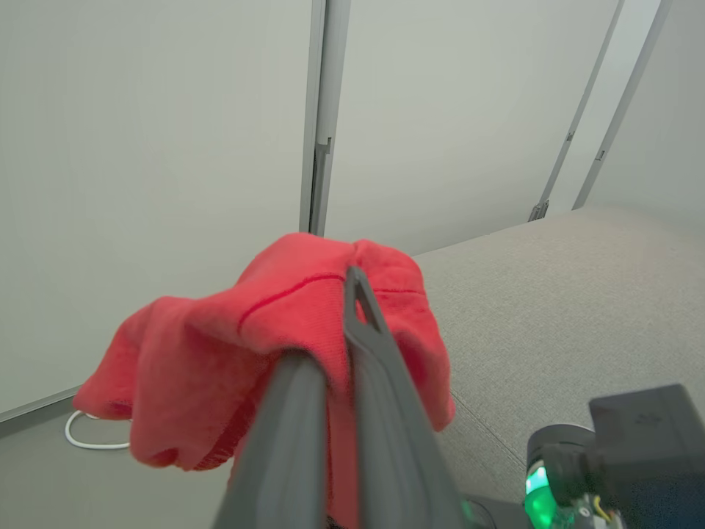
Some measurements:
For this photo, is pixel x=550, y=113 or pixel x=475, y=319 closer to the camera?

Pixel x=475, y=319 is closer.

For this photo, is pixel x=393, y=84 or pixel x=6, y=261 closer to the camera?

Pixel x=6, y=261 is closer.

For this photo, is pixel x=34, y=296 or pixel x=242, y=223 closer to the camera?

Pixel x=34, y=296 is closer.

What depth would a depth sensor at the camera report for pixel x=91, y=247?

55.0 centimeters from the camera.

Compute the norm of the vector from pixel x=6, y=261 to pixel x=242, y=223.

It comes to 35.9 centimeters.

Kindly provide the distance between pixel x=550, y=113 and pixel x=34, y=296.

Straight line: 140.5 centimeters.

